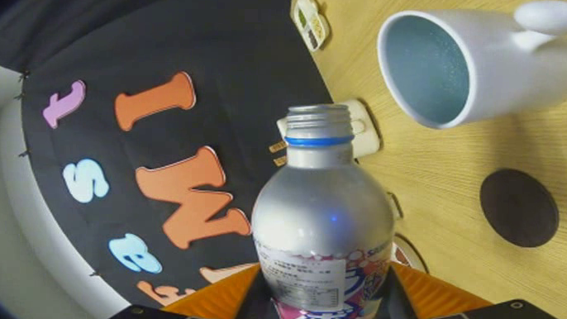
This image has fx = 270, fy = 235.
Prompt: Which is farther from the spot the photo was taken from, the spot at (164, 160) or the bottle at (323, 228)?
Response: spot at (164, 160)

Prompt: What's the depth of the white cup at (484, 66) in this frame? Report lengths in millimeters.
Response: 82

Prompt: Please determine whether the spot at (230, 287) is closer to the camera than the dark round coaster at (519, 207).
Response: Yes.

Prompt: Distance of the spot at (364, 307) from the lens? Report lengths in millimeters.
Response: 102

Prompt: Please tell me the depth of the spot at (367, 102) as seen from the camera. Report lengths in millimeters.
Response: 405

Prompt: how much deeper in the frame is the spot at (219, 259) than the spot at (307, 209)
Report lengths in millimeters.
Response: 783

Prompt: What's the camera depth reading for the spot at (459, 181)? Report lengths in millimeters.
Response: 250

